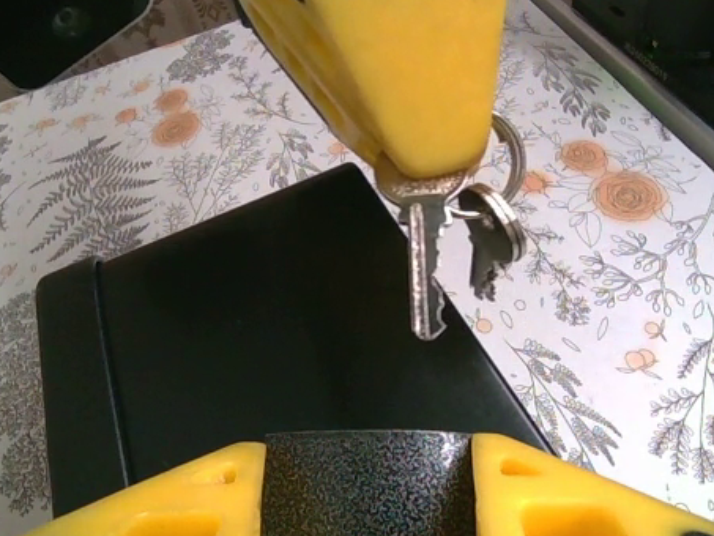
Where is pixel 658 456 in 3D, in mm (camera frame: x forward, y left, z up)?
(267, -130, -81)

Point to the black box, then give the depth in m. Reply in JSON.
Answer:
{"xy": [238, 323], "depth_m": 0.138}

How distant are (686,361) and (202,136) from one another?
0.356 metres

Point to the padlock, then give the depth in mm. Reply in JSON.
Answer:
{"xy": [372, 528], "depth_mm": 81}

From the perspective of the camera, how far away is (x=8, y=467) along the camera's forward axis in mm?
323

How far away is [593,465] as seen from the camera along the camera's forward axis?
269 millimetres

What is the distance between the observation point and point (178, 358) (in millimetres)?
133

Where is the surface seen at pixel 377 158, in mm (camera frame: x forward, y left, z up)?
(110, -4, 20)

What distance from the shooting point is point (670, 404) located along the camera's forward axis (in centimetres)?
27.8

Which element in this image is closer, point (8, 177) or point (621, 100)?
point (621, 100)

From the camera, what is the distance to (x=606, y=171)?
369mm

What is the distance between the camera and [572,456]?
0.273 metres

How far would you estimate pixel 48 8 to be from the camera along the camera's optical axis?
13.4cm

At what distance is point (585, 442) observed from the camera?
0.276 meters

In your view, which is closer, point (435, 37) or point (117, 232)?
point (435, 37)

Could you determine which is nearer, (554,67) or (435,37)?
(435,37)

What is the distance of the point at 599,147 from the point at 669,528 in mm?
353

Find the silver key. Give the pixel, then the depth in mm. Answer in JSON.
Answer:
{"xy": [424, 268], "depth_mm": 97}

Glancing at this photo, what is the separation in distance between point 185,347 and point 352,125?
0.200 ft

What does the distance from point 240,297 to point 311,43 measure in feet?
0.205
